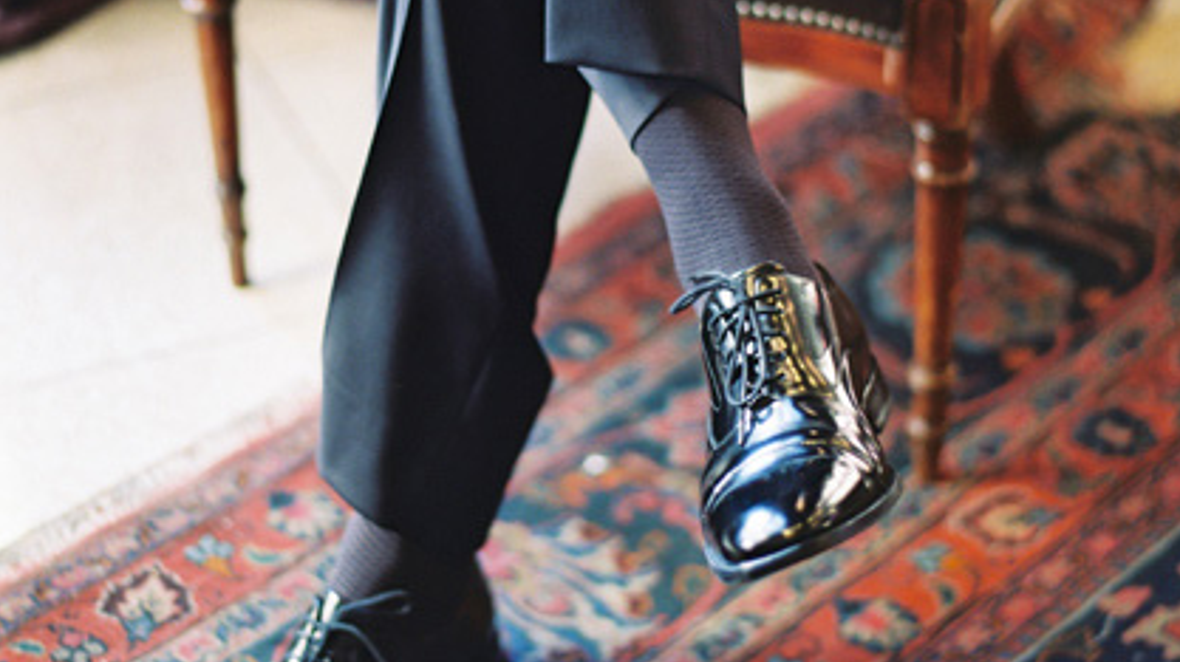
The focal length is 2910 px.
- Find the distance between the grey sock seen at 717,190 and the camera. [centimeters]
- 160.6 centimeters
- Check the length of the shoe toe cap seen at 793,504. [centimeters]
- 10.4 centimeters
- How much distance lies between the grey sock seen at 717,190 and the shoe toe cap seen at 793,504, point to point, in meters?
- 0.190 meters
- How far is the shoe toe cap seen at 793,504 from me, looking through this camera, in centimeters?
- 151.9 centimeters
